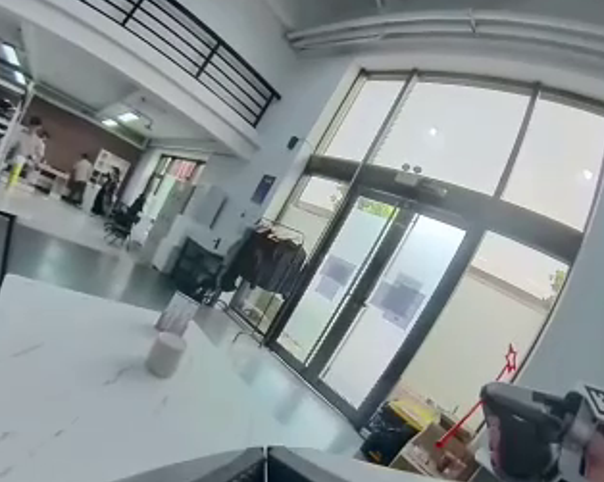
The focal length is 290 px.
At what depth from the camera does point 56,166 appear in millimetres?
5332

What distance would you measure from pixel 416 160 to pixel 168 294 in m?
3.69

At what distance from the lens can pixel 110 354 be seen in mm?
582

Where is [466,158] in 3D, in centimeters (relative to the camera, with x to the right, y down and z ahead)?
(193.5, -102.5, 334.7)

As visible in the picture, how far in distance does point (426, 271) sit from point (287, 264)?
5.136ft

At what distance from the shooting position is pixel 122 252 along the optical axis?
4.37m

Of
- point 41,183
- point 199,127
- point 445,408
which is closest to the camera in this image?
point 445,408

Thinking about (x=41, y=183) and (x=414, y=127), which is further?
(x=41, y=183)

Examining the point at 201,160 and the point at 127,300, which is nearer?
the point at 127,300

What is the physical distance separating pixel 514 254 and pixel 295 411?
265.1cm

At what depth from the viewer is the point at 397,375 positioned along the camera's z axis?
2723mm

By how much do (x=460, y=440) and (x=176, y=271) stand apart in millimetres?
4262

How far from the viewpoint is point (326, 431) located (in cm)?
232.9

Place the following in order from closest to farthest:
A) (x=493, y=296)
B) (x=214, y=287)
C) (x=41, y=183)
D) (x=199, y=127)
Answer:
(x=493, y=296) → (x=214, y=287) → (x=199, y=127) → (x=41, y=183)

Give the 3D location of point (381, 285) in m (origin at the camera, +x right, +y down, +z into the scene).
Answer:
(0.902, 0.476, 3.243)

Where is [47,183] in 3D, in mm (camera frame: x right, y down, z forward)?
(-5519, -1581, 5143)

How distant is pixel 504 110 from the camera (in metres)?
3.29

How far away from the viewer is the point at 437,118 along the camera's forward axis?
12.393 feet

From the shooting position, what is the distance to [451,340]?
264.8cm

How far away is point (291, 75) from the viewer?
5.30 m

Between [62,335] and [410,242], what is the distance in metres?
3.29

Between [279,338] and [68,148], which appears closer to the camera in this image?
[279,338]

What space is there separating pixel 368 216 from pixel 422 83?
228.0 centimetres
